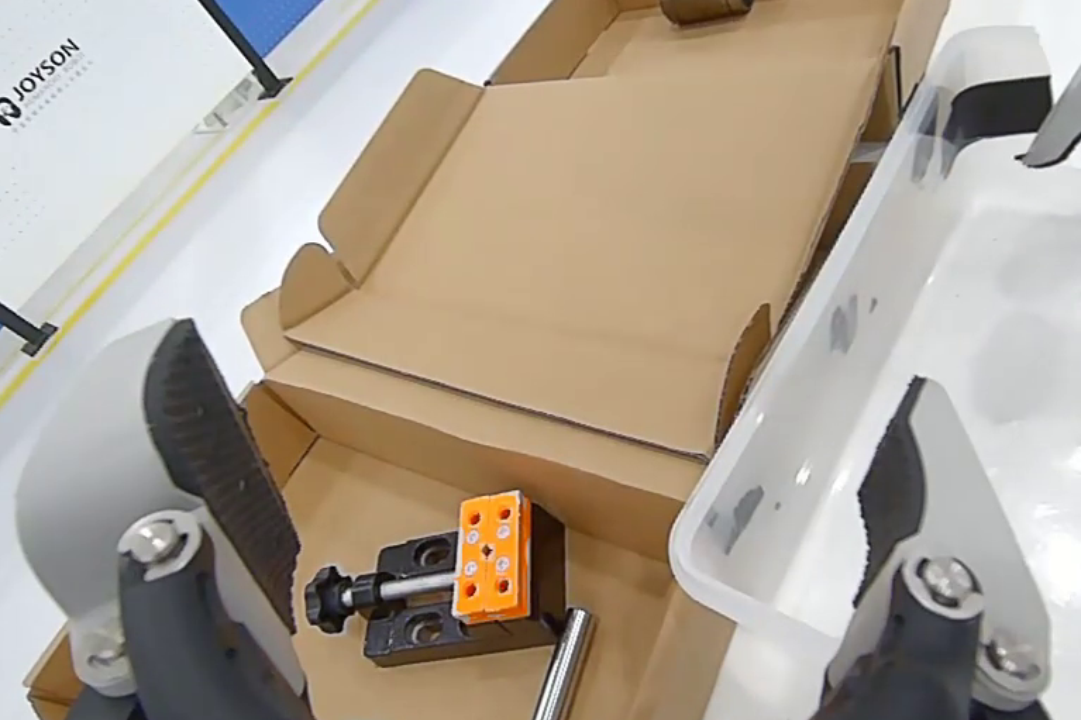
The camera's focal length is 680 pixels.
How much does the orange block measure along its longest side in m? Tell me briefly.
A ruler laid along the orange block would read about 0.056 m.
